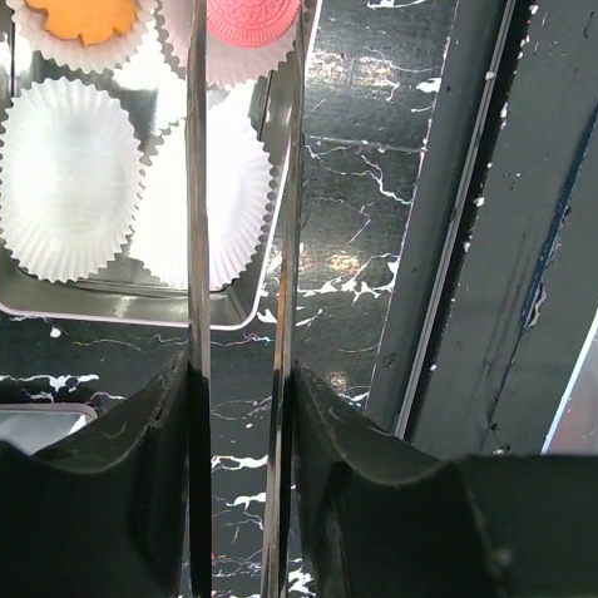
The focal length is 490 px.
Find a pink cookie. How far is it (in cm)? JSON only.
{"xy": [246, 24], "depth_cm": 18.6}
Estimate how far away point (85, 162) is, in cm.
20.5
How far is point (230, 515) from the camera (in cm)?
34.5
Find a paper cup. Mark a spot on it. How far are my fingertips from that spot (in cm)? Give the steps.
Where the fingertips would meet: at (246, 369), depth ≈ 14.9 cm
Paper cup: at (70, 168), depth ≈ 20.4 cm
Forward = object depth - fingertip depth = 20.4 - 14.9 = 5.5 cm
Right of the fingertips ≈ -7.4 cm
Down from the fingertips ≈ -7.7 cm
Total distance = √(forward² + right² + down²) = √(5.5² + (-7.4)² + (-7.7)²) = 12.0 cm
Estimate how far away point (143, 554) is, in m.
0.077
